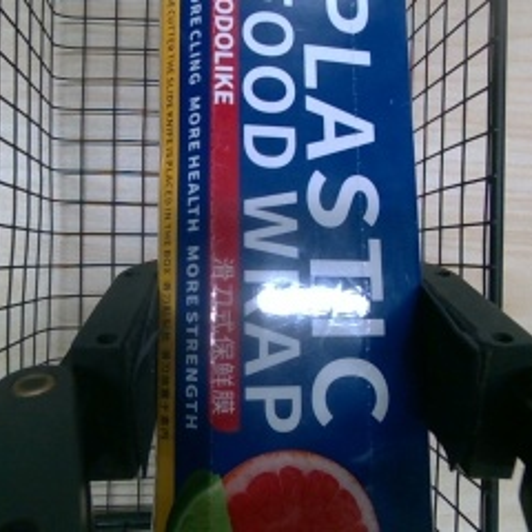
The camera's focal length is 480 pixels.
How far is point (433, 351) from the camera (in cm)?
8.3
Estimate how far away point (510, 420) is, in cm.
7.3
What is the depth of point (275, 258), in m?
0.084
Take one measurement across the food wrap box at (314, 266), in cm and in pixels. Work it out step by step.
Actual size ~ 4.7 cm
Opposite edges: (160, 266), (417, 266)
Apparent size = 417 - 160 = 257 px
